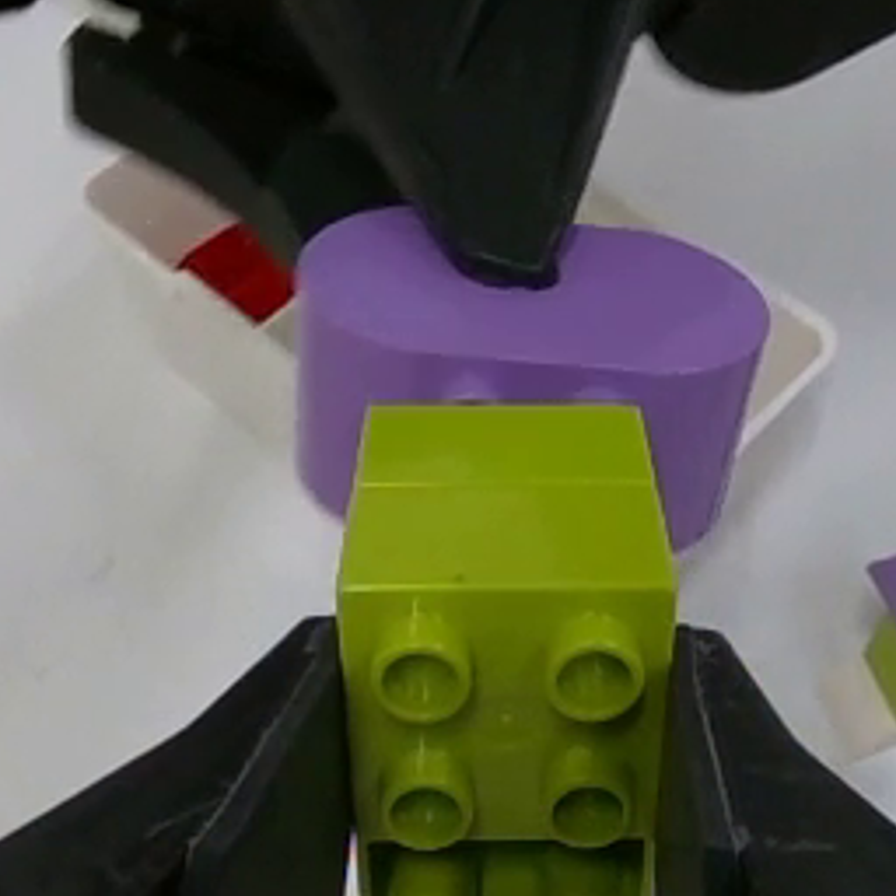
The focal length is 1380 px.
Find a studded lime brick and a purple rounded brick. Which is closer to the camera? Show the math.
Studded lime brick: pixel (505, 575), depth ≈ 12.8 cm
Purple rounded brick: pixel (652, 327), depth ≈ 17.9 cm
Depths: 12.8 < 17.9
Answer: studded lime brick
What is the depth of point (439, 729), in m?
0.132
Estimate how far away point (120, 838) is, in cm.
9.0
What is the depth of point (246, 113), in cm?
24.8
